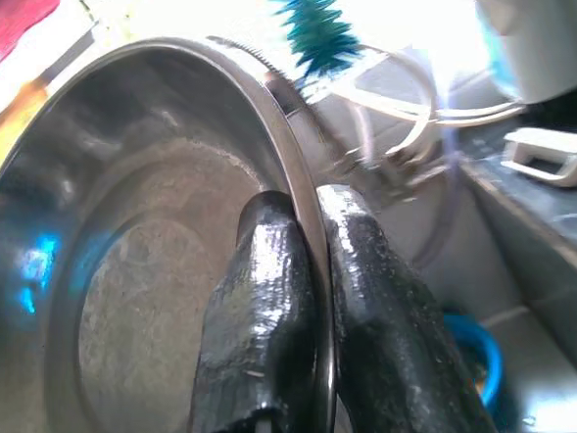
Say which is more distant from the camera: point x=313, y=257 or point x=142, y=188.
point x=142, y=188
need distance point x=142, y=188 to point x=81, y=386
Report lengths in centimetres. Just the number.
8.8
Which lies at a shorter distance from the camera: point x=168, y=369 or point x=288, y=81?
point x=168, y=369
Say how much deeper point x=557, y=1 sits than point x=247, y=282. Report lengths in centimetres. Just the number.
21.9
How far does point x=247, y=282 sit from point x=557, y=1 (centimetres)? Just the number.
34.5
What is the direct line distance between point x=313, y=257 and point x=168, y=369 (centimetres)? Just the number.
9.8
